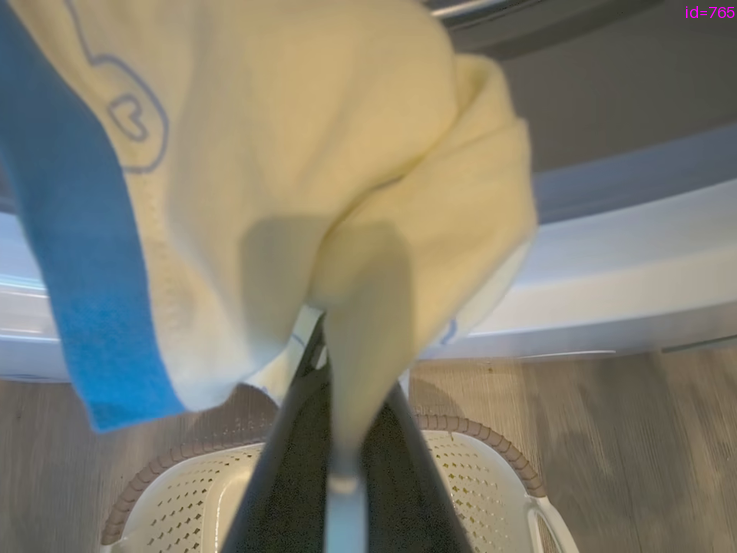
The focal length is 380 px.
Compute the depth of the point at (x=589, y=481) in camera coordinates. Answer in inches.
16.1
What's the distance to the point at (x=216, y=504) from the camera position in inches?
14.3
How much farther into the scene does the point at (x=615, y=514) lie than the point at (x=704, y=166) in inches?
12.2
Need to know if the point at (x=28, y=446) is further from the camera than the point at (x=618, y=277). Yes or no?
yes
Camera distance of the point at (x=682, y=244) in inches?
5.3
